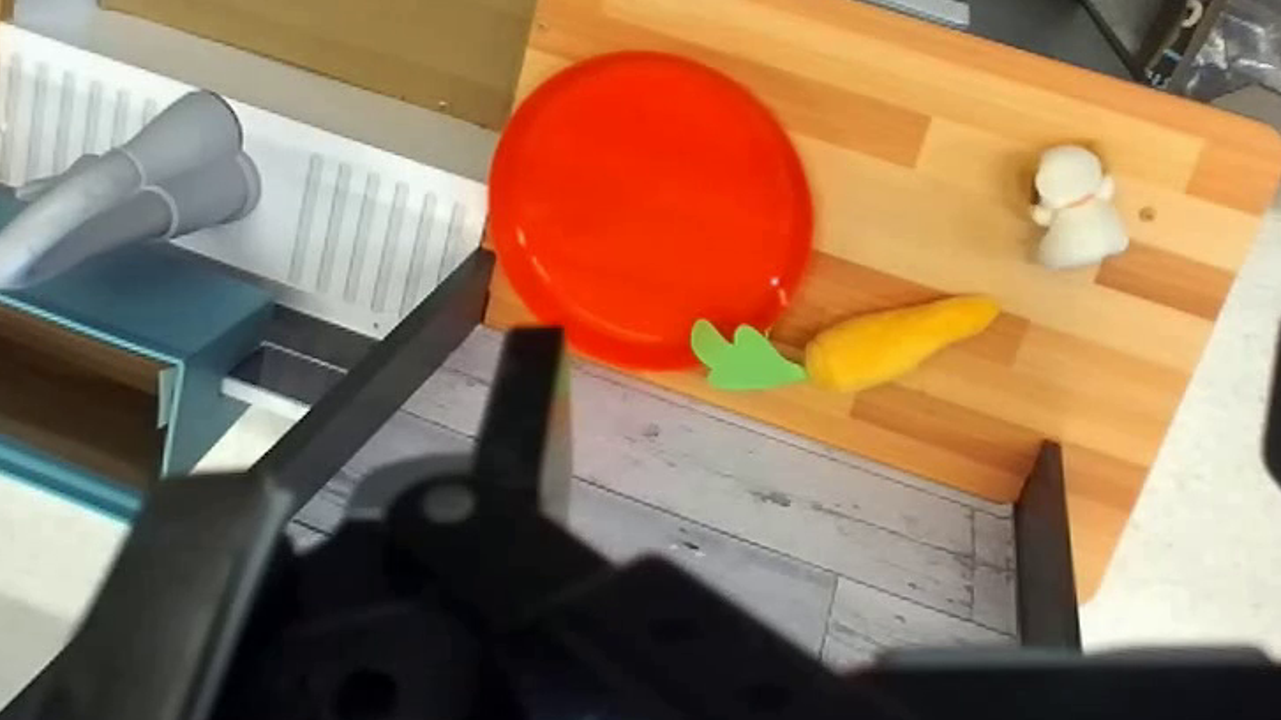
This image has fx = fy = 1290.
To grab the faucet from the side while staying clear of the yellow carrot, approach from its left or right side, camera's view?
Left
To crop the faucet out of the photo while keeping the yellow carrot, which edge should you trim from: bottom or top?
Top
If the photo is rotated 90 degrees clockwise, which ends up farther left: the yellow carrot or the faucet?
The yellow carrot
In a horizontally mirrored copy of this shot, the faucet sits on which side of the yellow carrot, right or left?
Right
